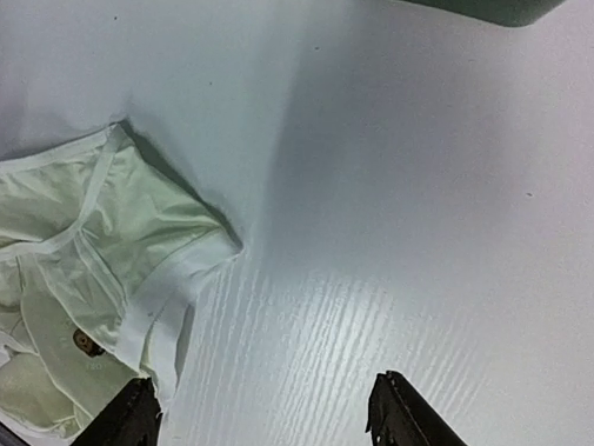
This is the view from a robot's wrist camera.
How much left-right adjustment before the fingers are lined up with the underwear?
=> Relative to the jaws, the side-to-side position of the underwear is 98 millimeters to the left.
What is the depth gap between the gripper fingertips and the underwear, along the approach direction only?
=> Depth-wise, along the approach, the underwear lies in front of the fingers by 108 millimeters.
